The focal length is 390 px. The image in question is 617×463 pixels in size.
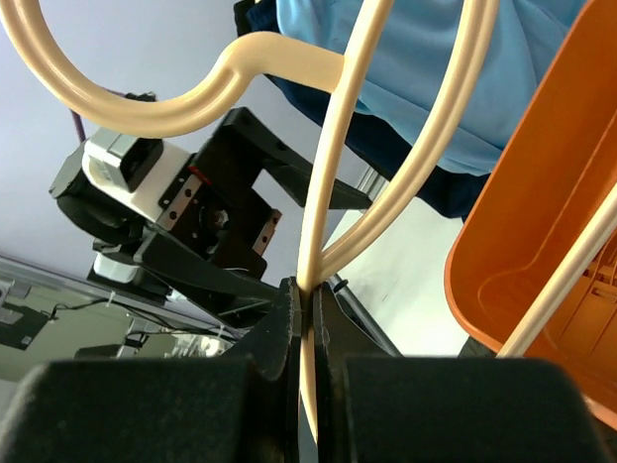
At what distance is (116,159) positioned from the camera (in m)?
0.23

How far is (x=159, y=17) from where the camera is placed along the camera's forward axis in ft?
2.23

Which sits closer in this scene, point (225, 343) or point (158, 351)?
point (225, 343)

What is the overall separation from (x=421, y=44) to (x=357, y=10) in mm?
91

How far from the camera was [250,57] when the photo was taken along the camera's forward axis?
9.1 centimetres

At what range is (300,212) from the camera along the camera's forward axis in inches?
36.65

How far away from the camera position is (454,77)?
0.330 ft

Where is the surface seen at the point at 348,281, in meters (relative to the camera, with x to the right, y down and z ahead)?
(0.079, 0.099, 0.776)

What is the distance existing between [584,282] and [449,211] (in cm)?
23.7

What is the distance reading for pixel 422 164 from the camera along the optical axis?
0.11m

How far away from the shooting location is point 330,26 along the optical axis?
382 millimetres

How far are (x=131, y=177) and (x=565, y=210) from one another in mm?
429

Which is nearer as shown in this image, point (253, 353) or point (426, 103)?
point (253, 353)

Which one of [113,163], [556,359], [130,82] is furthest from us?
[130,82]

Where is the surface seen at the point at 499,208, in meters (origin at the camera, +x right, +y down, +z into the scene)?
(0.192, -0.023, 0.385)

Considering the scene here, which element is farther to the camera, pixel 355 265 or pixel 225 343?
pixel 225 343

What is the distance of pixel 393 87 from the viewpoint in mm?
427

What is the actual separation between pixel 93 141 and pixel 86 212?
9.7 centimetres

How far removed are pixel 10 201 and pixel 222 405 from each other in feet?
2.95

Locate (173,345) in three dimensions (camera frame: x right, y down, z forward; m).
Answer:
(-0.538, 0.456, 1.549)

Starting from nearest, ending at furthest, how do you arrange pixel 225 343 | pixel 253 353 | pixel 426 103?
pixel 253 353 < pixel 426 103 < pixel 225 343

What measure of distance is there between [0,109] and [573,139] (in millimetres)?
864

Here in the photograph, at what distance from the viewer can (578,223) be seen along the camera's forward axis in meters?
0.42
